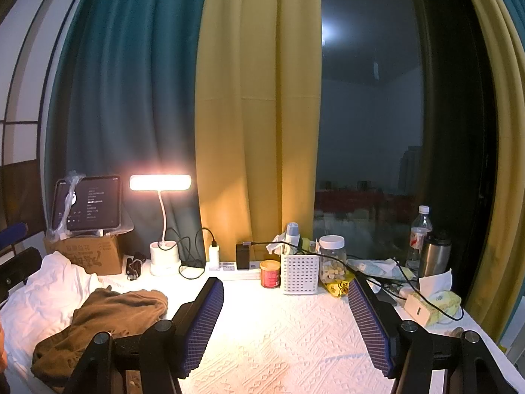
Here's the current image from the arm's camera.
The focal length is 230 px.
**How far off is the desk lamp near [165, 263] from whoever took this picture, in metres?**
0.640 metres

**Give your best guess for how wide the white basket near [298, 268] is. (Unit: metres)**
0.095 metres

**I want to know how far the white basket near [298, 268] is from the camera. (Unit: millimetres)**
561 millimetres

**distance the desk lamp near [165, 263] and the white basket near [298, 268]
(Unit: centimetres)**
41.3 centimetres

